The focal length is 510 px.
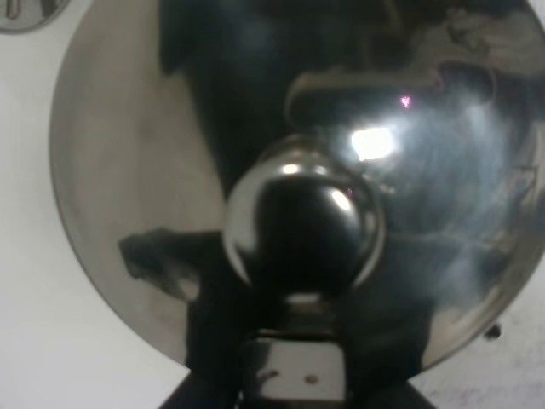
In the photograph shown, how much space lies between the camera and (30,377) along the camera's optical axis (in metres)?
0.350

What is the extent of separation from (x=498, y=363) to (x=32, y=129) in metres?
0.256

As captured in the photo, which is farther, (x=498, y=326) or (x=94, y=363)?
(x=94, y=363)

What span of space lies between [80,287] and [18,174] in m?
0.073

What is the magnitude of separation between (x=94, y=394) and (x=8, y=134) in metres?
0.171

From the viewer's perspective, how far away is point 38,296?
0.318 m

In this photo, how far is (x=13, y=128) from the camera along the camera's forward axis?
27.6 cm

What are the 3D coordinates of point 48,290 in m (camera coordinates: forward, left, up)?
(0.313, 0.137, -0.049)

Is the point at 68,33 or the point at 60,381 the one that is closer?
the point at 68,33

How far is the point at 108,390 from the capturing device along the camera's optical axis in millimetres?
330

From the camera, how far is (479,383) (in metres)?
0.243

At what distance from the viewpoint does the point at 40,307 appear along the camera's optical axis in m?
0.320

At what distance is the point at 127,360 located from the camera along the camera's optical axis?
1.029 feet

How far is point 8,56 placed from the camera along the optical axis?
26.1cm

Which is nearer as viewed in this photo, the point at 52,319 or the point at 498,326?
the point at 498,326

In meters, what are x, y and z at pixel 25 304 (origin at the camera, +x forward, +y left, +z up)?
(0.324, 0.156, -0.060)

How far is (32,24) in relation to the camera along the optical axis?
0.822 feet

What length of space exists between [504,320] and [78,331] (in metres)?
0.239

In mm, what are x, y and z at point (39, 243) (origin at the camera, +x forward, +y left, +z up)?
(301, 137, -20)

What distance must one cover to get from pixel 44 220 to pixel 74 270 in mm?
33

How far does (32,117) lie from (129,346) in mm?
140
